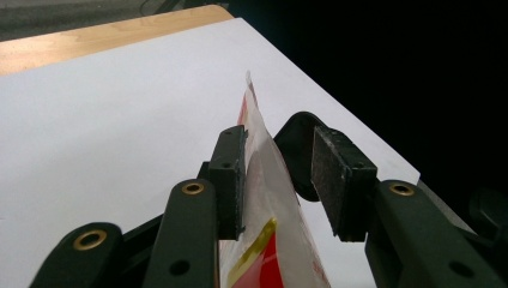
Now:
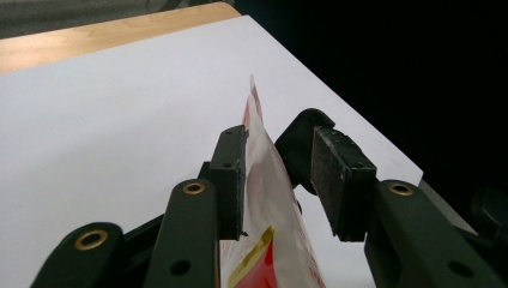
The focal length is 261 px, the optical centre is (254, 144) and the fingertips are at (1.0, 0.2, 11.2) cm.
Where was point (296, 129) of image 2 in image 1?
[288, 132]
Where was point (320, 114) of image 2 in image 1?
[312, 118]
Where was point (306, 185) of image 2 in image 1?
[299, 190]
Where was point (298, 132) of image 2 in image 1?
[290, 136]
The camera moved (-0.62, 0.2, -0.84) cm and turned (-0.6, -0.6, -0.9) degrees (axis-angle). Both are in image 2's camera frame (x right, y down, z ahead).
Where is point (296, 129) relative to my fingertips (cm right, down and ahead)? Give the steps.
In image 1: (288, 132)
Lens distortion: small
Without the rotation = (288, 132) rotated by (0.6, 0.6, 0.9) degrees = (291, 130)
Disparity in x = 291 − 296 = -5 px, too small to triangulate
Estimated depth ≈ 24.5 cm
Right of the camera = (x − centre x) × depth / focal length = (296 − 254) × 24.5 / 261 = 3.9 cm
Down from the camera = (y − centre y) × depth / focal length = (129 − 144) × 24.5 / 261 = -1.4 cm
From the fingertips = (right, down, depth) − fingertips = (3.9, -1.4, 24.5) − (1.0, 0.2, 11.2) = (2.9, -1.6, 13.3) cm
Between the fingers? no
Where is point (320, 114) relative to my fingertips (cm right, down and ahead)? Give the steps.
In image 1: (312, 118)
Lens distortion: small
Without the rotation = (312, 118) rotated by (0.6, 0.6, 0.9) degrees = (315, 116)
Disparity in x = 315 − 320 = -5 px, too small to triangulate
Estimated depth ≈ 22.7 cm
Right of the camera = (x − centre x) × depth / focal length = (320 − 254) × 22.7 / 261 = 5.7 cm
Down from the camera = (y − centre y) × depth / focal length = (114 − 144) × 22.7 / 261 = -2.6 cm
From the fingertips = (right, down, depth) − fingertips = (5.7, -2.6, 22.7) − (1.0, 0.2, 11.2) = (4.7, -2.8, 11.5) cm
Between the fingers? no
